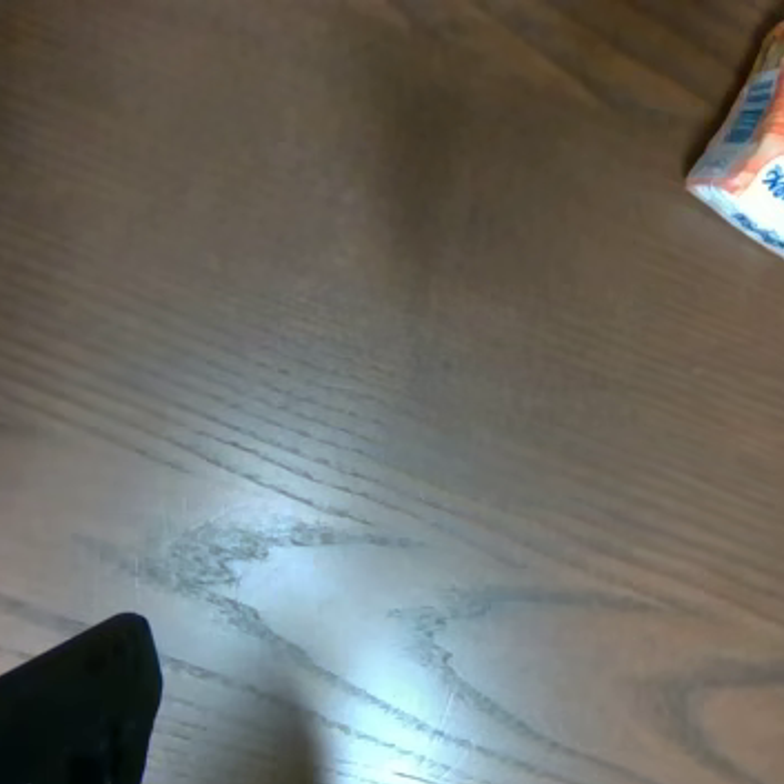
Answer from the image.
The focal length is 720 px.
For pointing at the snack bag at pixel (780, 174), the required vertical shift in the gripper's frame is up.
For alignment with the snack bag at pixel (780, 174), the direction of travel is right.
